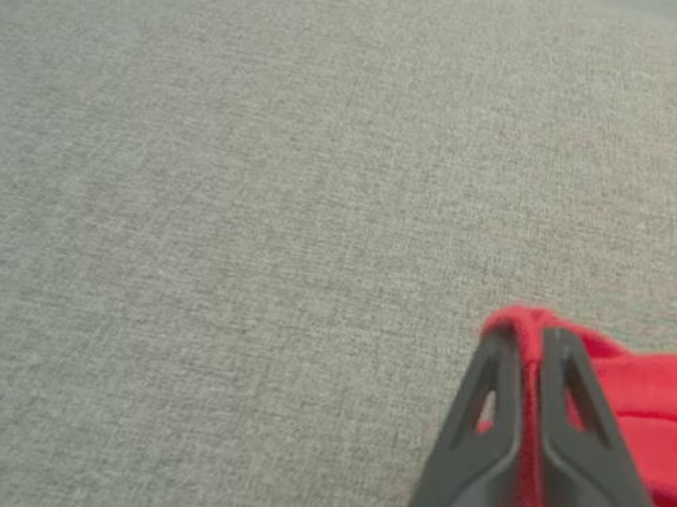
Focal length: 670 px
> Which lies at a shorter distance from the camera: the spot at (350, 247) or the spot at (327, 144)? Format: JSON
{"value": "spot at (350, 247)"}
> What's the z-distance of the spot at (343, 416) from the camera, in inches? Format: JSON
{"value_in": 6}
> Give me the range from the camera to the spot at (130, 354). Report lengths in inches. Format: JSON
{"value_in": 7}
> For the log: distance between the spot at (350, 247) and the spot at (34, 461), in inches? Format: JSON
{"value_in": 4}
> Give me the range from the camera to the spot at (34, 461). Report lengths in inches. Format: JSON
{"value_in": 6}
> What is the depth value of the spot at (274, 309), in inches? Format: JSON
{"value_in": 7}
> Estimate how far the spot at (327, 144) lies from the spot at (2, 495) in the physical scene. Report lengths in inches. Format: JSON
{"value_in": 5}
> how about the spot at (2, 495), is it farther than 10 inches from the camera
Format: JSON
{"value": false}
